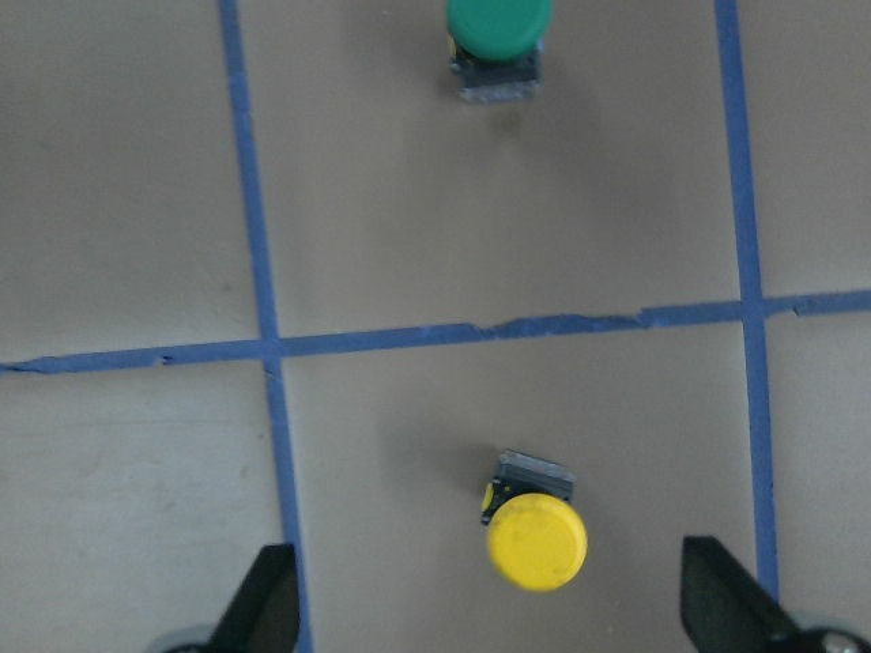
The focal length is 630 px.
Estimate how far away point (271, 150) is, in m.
0.316
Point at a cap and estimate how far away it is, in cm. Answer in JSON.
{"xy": [536, 536], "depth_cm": 24.8}
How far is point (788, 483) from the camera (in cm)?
30.3
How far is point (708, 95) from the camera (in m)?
0.292
